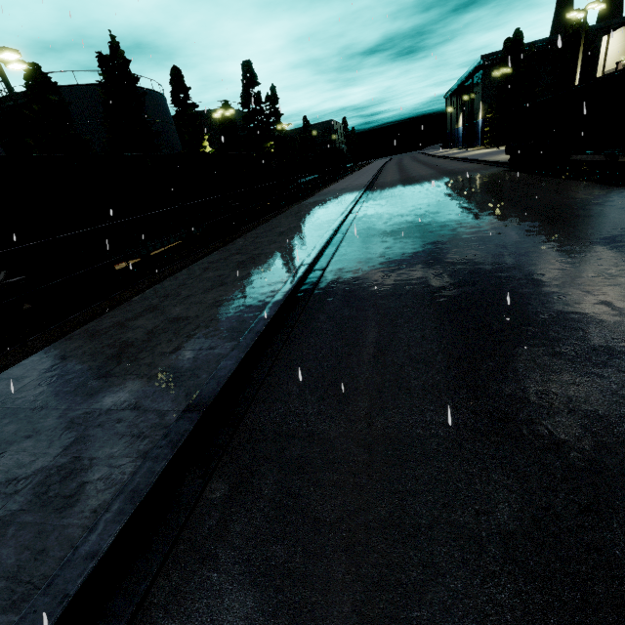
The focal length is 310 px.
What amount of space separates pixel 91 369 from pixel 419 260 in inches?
312

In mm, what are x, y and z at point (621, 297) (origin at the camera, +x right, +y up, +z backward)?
(4999, 245, -5055)

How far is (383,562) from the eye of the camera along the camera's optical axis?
2391mm

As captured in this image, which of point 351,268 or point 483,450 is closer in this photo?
point 483,450

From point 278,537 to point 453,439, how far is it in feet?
6.38

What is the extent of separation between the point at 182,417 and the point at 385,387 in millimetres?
2650

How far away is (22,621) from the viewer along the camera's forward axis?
87.9 inches

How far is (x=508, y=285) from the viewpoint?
618cm

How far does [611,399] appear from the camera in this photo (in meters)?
3.33

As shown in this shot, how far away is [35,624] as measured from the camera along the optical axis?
7.22ft

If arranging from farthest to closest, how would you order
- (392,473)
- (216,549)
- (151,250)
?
(151,250)
(392,473)
(216,549)

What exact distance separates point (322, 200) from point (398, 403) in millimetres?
23947

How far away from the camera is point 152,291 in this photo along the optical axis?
9.82 meters

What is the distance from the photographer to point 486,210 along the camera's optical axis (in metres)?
12.4

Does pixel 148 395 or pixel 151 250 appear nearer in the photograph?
pixel 148 395

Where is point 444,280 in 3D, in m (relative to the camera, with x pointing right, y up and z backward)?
(2.96, 0.71, -6.98)

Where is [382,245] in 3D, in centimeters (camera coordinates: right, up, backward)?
(238, 228, -1063)

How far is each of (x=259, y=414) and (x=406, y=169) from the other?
1984 inches

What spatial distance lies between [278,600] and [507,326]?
4.62 meters

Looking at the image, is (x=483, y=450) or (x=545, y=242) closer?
(x=483, y=450)

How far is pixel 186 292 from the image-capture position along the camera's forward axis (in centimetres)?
903

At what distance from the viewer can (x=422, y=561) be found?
2355mm

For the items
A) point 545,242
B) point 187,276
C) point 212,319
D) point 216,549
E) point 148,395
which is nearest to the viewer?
point 216,549
